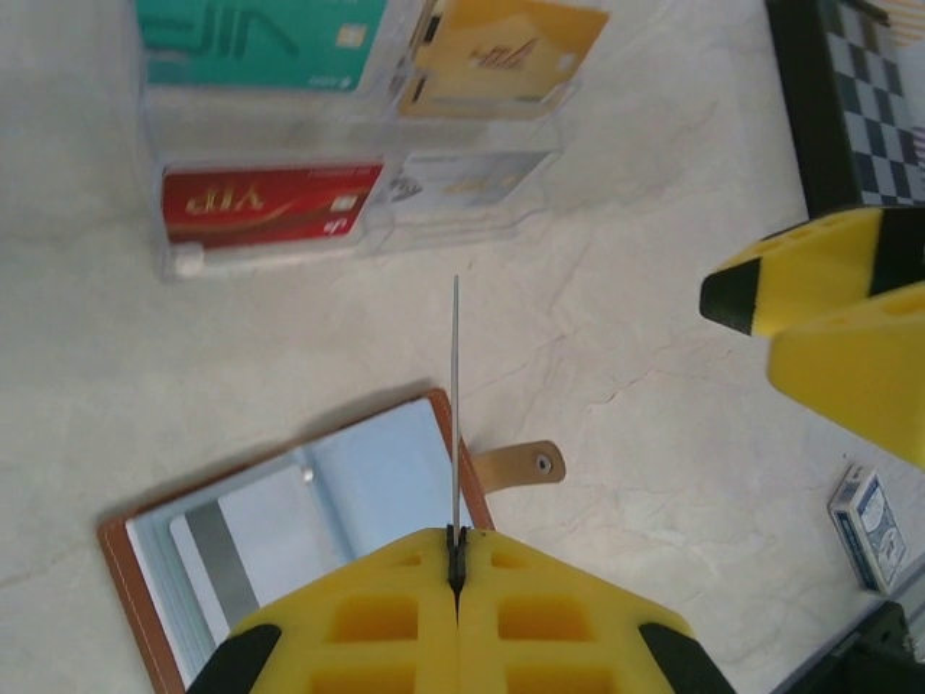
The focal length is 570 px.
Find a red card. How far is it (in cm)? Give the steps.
Position in the image: (266, 203)
Endpoints: (162, 212), (366, 204)
Span in pixels = √((366 - 162)² + (212 - 204)²) = 204 px
Physical span ≈ 8.6 cm
Distance = focal length · physical span / span in pixels = 570 · 8.6 / 204 = 24.0 cm
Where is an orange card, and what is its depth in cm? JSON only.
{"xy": [500, 60], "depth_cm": 25.4}
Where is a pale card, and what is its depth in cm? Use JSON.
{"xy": [471, 182], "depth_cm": 29.4}
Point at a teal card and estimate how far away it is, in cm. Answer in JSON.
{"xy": [266, 22], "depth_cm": 20.3}
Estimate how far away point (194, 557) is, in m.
0.22
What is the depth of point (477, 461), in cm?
29.4
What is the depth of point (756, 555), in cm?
42.0
